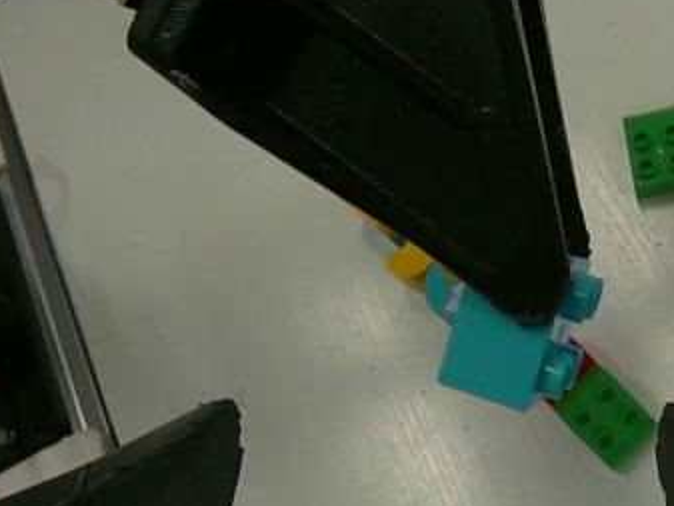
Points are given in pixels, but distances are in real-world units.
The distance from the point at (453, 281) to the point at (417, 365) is 2 in.
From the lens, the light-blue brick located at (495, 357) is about 6 in away.
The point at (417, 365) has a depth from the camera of 17 in.
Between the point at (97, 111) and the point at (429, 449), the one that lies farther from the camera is the point at (97, 111).
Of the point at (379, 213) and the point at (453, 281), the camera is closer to the point at (379, 213).
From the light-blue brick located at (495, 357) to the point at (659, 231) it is 11 in.
